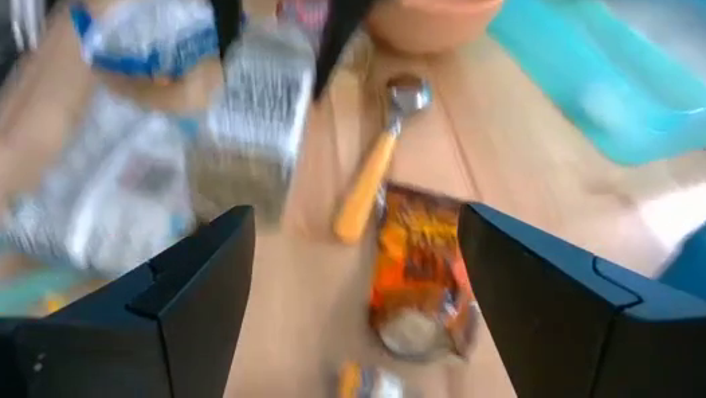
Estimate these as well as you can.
<question>How far must the fingertips go to be at the taco mix packet near (424, 311) in inches? Round it. Spell it out.</question>
<answer>Five inches.</answer>
